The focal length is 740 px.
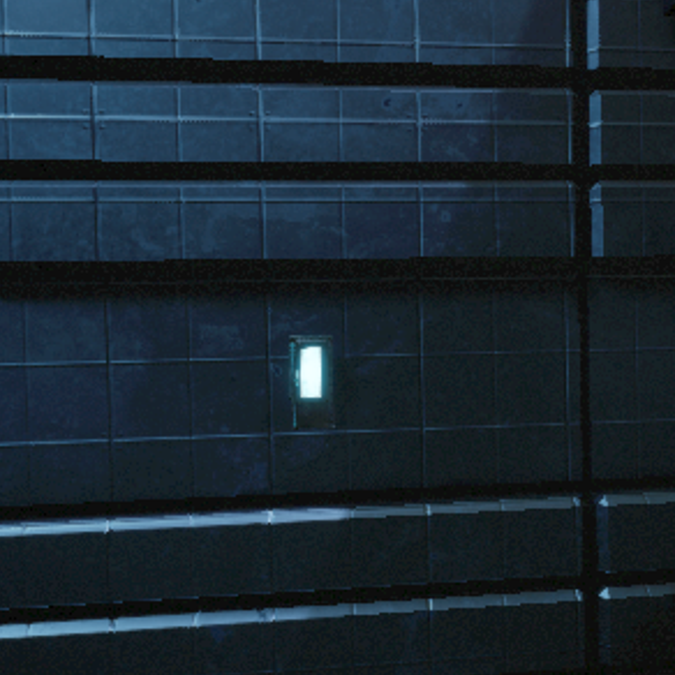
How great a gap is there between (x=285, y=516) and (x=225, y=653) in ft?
4.60

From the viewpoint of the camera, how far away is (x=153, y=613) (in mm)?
7200

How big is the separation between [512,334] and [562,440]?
3.99 feet

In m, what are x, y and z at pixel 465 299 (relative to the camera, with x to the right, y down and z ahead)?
(1.33, -0.37, 7.40)

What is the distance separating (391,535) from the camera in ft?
23.3

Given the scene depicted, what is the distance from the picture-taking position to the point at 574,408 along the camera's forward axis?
737 cm

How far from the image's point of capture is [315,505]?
24.3 ft

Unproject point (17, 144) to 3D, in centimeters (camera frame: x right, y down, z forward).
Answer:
(-286, -173, 720)

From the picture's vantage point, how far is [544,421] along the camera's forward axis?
7.36 meters

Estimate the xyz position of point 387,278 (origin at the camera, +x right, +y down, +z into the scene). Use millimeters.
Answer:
(533, -569, 7400)

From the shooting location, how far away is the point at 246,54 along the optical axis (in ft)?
23.8

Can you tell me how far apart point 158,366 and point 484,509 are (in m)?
3.47

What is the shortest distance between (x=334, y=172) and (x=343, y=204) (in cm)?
35

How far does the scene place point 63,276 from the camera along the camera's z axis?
24.2 ft

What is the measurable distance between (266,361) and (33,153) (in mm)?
2823

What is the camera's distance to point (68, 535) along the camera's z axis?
707 centimetres

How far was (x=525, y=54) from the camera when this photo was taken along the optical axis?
7281 millimetres

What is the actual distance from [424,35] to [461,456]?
4137mm
